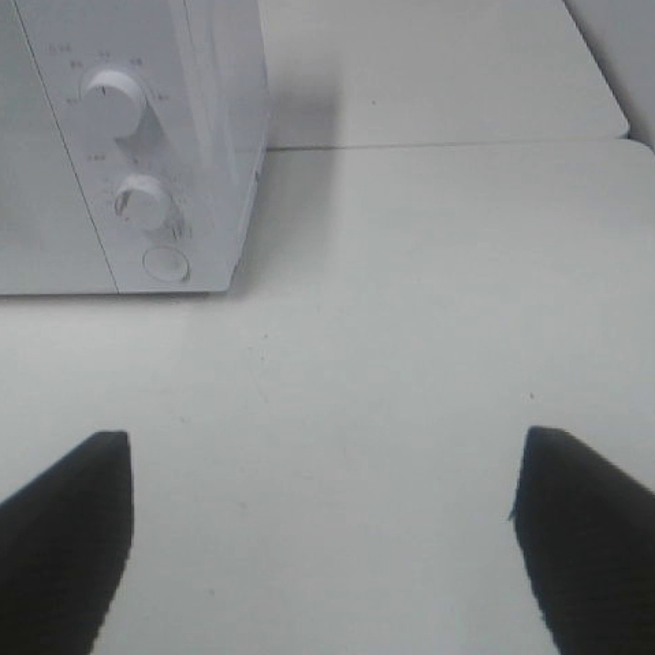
the microwave at column 79, row 136 gripper-relative location: Left by 15.7 cm, up by 1.1 cm and forward by 37.7 cm.
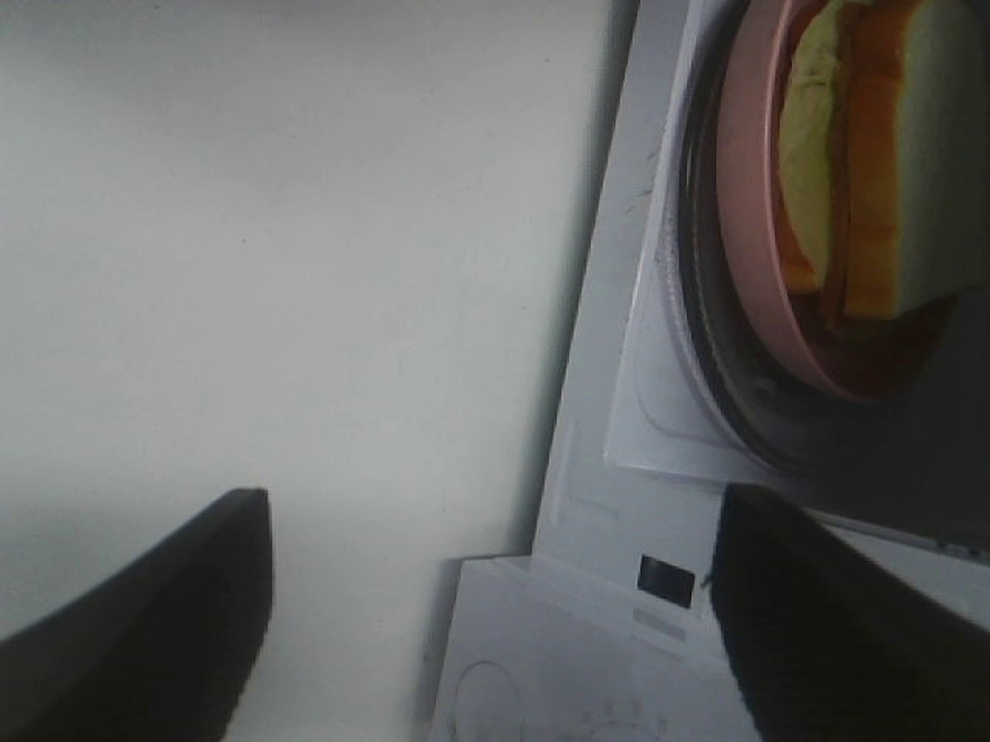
the sandwich at column 867, row 153 gripper-relative location: Right by 15.5 cm, up by 3.1 cm and forward by 21.6 cm.
